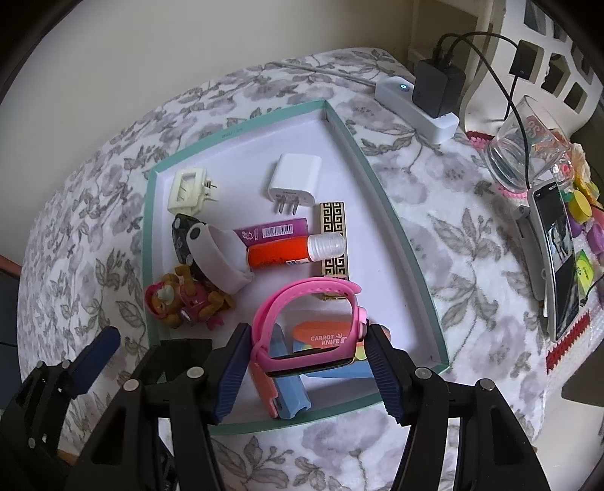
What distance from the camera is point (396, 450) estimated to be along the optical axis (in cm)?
14.0

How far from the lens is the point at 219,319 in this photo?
180mm

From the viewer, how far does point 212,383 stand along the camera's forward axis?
2.89 inches

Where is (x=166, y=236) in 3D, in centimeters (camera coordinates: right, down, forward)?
(-15.8, -3.3, 22.7)

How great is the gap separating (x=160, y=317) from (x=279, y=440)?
148mm

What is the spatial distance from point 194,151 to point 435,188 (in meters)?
0.277

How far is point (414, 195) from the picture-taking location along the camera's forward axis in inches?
7.98

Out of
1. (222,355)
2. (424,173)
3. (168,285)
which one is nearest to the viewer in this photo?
(222,355)

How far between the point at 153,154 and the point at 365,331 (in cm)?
38.2

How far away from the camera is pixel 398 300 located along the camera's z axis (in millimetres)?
177

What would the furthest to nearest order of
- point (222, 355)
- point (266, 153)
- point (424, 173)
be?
point (266, 153), point (424, 173), point (222, 355)

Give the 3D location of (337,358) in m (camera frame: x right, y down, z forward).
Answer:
(0.015, 0.045, 0.107)

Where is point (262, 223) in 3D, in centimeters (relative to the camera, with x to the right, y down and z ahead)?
(-4.1, -4.0, 21.2)

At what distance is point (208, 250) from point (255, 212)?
0.260 feet

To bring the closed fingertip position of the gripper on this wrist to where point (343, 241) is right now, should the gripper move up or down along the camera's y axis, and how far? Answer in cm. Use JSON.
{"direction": "up", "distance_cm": 5.4}

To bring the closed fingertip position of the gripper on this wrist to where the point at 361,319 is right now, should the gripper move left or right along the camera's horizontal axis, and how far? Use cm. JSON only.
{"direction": "right", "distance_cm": 2.8}

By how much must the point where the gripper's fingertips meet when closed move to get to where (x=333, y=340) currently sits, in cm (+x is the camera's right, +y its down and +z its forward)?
(1.7, 1.5, 2.5)

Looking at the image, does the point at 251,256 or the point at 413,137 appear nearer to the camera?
the point at 251,256

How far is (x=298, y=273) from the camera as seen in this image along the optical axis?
0.634 feet

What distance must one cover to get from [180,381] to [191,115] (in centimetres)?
40.0

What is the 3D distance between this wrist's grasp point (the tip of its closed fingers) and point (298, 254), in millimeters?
59

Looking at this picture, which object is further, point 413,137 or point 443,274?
point 413,137

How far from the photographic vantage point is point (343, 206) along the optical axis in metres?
0.189

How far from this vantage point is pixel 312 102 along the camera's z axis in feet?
0.723

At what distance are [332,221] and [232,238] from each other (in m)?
0.085

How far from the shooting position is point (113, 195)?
274mm

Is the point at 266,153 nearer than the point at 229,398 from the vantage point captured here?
No
